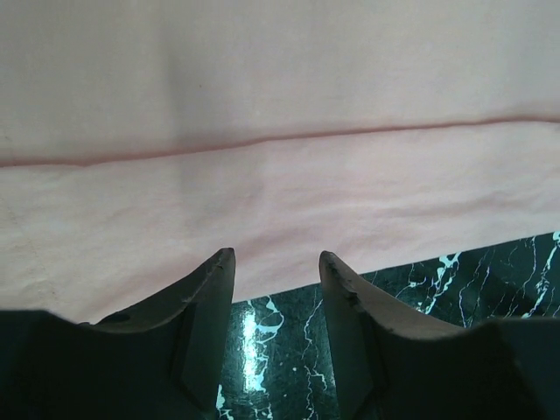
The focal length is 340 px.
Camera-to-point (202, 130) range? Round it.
~18cm
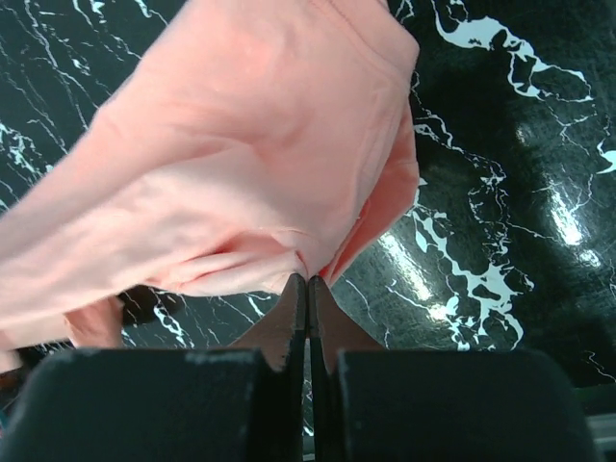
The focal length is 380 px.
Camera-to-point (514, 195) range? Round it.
~22cm
